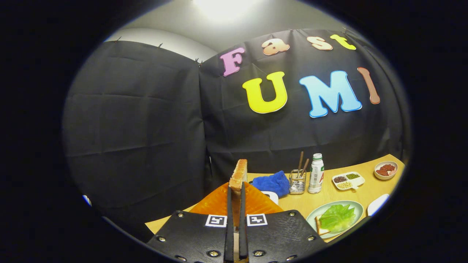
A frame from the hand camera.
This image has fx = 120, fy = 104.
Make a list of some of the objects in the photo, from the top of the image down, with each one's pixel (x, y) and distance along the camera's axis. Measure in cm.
- yellow letter U: [256, 102], 76.7 cm
- white bottle: [316, 179], 36.7 cm
- blue cloth: [278, 183], 46.6 cm
- metal wire basket: [297, 185], 42.8 cm

